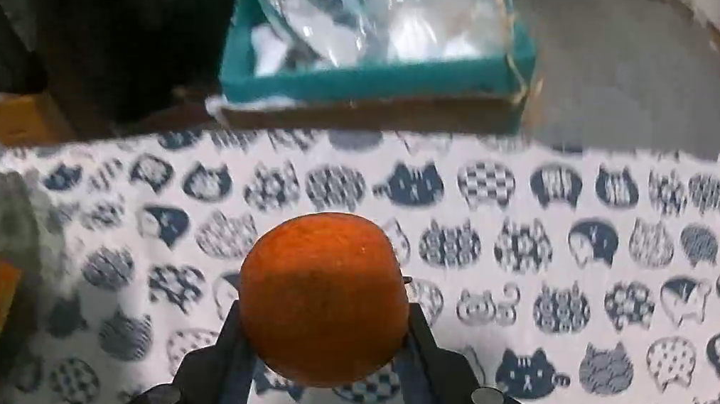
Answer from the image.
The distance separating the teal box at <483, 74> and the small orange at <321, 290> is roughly forty-one centimetres.
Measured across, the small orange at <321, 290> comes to four centimetres.
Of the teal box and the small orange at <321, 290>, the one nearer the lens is the small orange.
